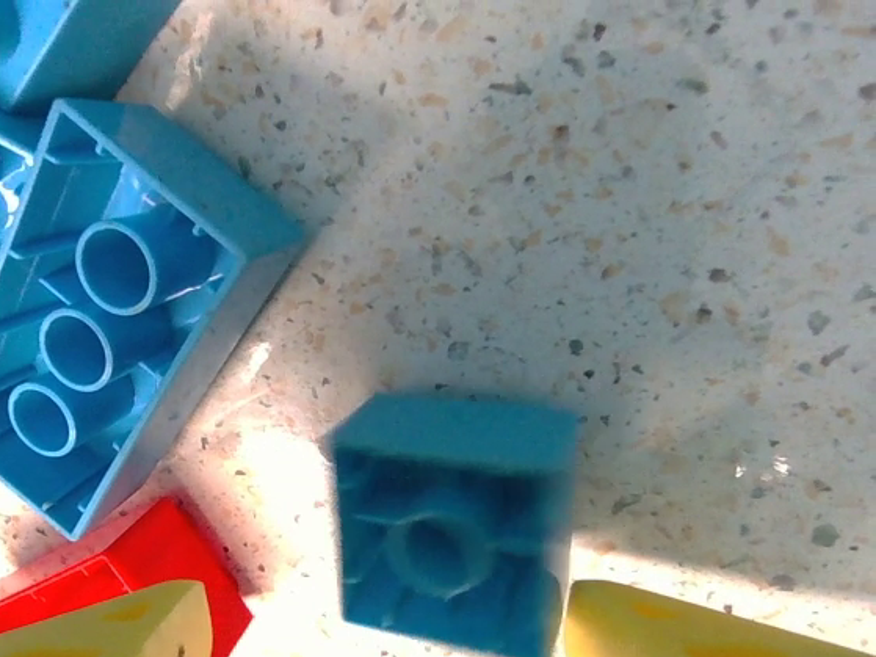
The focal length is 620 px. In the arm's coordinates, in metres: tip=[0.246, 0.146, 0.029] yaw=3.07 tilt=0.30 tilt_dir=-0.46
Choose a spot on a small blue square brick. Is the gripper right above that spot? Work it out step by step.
Small blue square brick: at (453, 526)
Spot straight below the gripper: (386, 610)
Gap right in the image ≈ 0.011 m
Gap up in the image ≈ 0.020 m
Image right, in the arm's axes = (cos(yaw), sin(yaw)) = (cos(3.07), sin(3.07)) = (-0.997, 0.072)
Image up, in the arm's axes = (-sin(yaw), cos(yaw)) = (-0.072, -0.997)
Move = gap right × image right + gap up × image up = 0.011 × (-0.997, 0.072) + 0.020 × (-0.072, -0.997) = (-0.012, -0.019) m
Target = tip + move = (0.246, 0.146) + (-0.012, -0.019) = (0.234, 0.127) m
Distance to move = √((-0.012)² + (-0.019)²) = 0.022 m
Lined up (within 0.02 m)? 0.022 ≥ 0.02, so no
